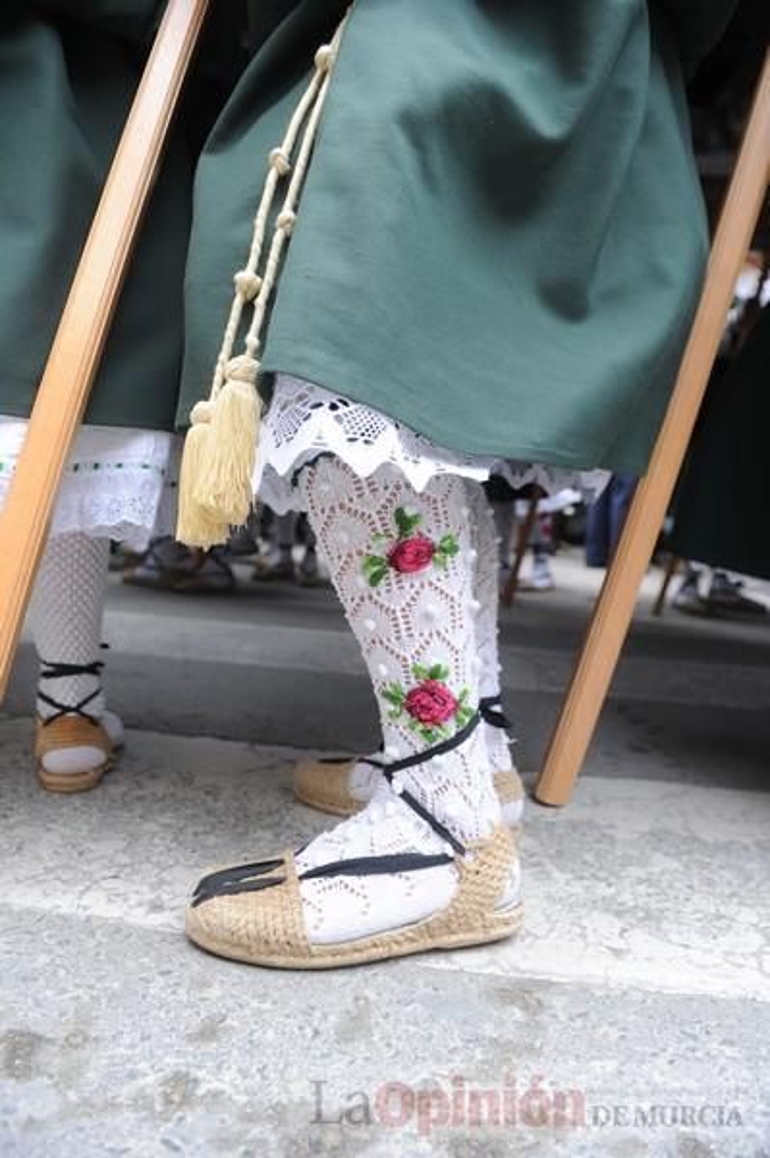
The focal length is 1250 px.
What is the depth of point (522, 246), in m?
1.04
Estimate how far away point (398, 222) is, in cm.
94.4
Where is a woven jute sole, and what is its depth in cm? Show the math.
Pixel: (286, 927)
Edge pixels: (190, 938), (522, 908)
Apparent span = √((522 - 190)² + (938 - 908)²) = 333 px
Physical span ≈ 25.9 cm
Depth = focal length × physical span / apparent span = 1250 × 25.9 / 333 = 97.2 cm
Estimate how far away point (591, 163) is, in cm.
105.9
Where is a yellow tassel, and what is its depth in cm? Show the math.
Pixel: (230, 446)
Edge pixels: (220, 522), (244, 356)
Apparent span = √((244 - 220)² + (522 - 356)²) = 168 px
Physical span ≈ 12.6 cm
Depth = focal length × physical span / apparent span = 1250 × 12.6 / 168 = 93.8 cm
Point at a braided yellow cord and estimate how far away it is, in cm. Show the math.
Pixel: (284, 220)
Edge pixels: (211, 398), (346, 16)
Apparent span = √((346 - 211)² + (398 - 16)²) = 405 px
Physical span ≈ 31.8 cm
Depth = focal length × physical span / apparent span = 1250 × 31.8 / 405 = 98.1 cm
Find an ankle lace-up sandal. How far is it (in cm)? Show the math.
Pixel: (444, 921)
Edge pixels: (186, 929), (514, 863)
Apparent span = √((514 - 186)² + (929 - 863)²) = 335 px
Physical span ≈ 26.6 cm
Depth = focal length × physical span / apparent span = 1250 × 26.6 / 335 = 99.3 cm
